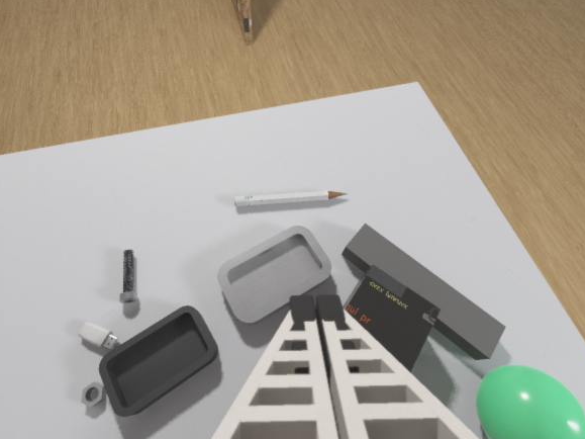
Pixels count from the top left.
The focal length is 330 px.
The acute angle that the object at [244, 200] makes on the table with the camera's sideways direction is 6 deg.
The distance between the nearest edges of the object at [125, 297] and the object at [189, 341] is 0.026 m.
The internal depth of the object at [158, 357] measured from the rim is 0.011 m.
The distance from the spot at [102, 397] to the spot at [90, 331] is 0.045 m.
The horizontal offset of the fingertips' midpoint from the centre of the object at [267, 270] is 0.055 m.
